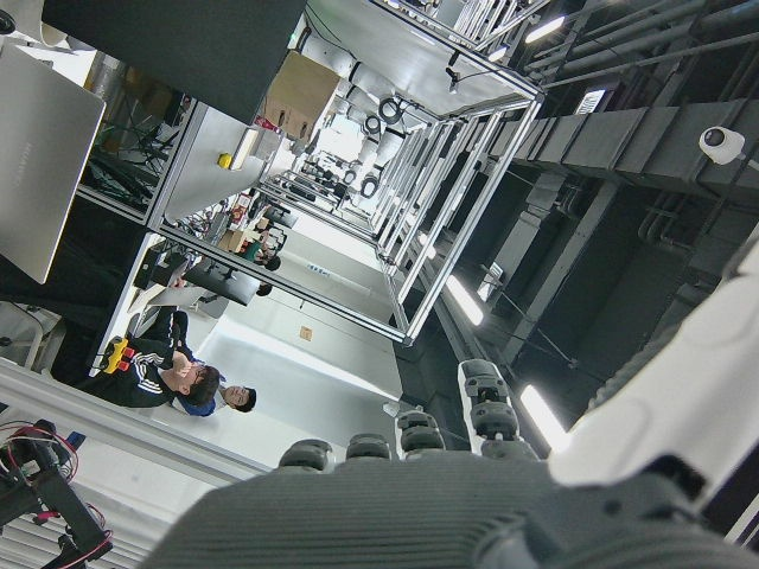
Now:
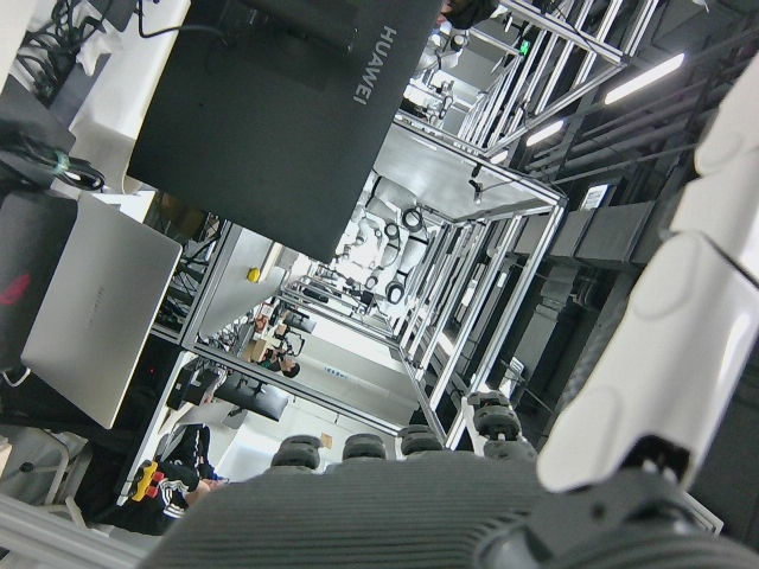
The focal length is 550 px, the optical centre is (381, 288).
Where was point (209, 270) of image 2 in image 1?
[173, 151]
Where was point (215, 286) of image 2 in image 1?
[180, 168]
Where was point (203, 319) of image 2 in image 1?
[168, 201]
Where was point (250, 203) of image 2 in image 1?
[169, 57]
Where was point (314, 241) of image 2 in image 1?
[235, 101]
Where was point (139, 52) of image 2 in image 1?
out of view
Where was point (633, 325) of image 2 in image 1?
moved
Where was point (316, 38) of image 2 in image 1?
out of view
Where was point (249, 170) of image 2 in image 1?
[167, 21]
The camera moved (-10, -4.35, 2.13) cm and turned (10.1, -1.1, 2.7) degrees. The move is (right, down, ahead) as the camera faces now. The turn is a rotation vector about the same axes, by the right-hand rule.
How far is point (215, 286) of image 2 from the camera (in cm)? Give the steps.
In image 1: (180, 168)
Lens distortion: small
With the camera's turn undone = (180, 168) rotated by (-10.1, 1.1, -2.7) degrees = (193, 276)
Disparity in x = 193 - 215 = -22 px
Pixels from centre = 193 - 381 = -188 px
Depth = (focal length * move right - pixels from centre * move ahead) / disparity = (550 * (-10) - (-188) * 2.13) / (-22) = (-5500 - (-400.44)) / (-22) = -5099.56 / (-22) = 231.8 cm
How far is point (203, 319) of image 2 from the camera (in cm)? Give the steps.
In image 1: (168, 201)
Lens distortion: small
With the camera's turn undone = (168, 201) rotated by (-10.1, 1.1, -2.7) degrees = (181, 309)
Disparity in x = 181 - 203 = -22 px
Pixels from centre = 181 - 381 = -200 px
Depth = (focal length * move right - pixels from centre * move ahead) / disparity = (550 * (-10) - (-200) * 2.13) / (-22) = (-5500 - (-426)) / (-22) = -5074 / (-22) = 230.6 cm
